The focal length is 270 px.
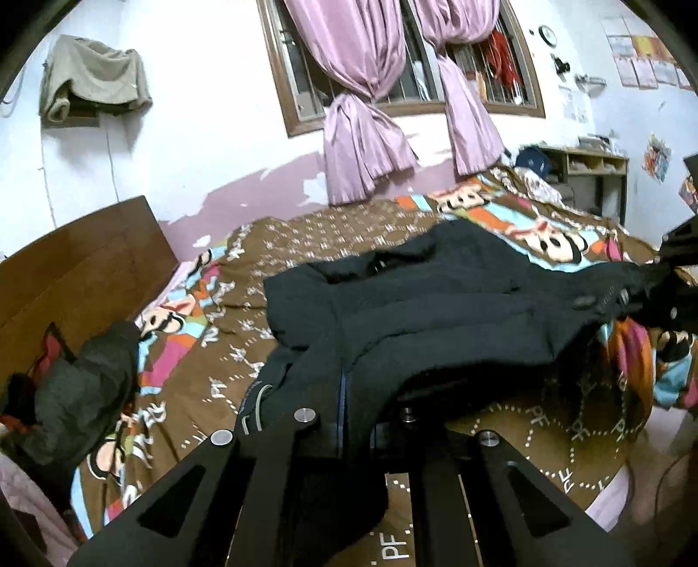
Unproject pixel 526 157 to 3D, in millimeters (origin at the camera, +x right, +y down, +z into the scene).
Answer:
(1061, -826, 1206)

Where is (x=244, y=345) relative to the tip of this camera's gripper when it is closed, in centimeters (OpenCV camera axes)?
(-18.9, 5.6, 31.1)

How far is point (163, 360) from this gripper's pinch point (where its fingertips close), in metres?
0.62

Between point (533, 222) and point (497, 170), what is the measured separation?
0.57m

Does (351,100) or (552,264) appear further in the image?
(351,100)

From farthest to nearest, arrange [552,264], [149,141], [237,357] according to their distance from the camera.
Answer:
[149,141]
[552,264]
[237,357]

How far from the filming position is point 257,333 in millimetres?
462

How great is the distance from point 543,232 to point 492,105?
3.570 ft

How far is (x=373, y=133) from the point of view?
3.910 feet

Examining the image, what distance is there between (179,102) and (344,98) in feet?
3.09

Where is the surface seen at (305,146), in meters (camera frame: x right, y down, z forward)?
(-0.239, -0.772, 1.241)

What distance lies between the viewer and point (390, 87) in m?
1.12

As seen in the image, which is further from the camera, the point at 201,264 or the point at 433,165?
the point at 433,165

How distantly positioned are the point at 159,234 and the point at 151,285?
1.188 ft

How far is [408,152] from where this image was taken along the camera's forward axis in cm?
128.3

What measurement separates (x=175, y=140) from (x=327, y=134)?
87.7 centimetres

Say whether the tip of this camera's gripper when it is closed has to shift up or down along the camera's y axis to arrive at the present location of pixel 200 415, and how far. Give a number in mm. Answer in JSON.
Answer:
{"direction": "down", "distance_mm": 142}

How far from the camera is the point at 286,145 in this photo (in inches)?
48.20

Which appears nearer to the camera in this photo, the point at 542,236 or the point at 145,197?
the point at 542,236

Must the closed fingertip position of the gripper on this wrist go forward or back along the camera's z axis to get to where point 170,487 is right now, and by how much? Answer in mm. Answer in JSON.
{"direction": "back", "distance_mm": 86}

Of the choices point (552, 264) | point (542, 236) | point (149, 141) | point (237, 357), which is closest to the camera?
point (237, 357)

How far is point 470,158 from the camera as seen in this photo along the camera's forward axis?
1.26m

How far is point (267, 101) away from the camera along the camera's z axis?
3.556 ft

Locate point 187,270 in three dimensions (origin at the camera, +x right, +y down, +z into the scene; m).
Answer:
(-0.813, -0.117, 1.152)

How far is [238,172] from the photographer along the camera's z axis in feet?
4.11

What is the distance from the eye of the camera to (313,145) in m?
1.24

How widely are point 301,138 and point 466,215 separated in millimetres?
909
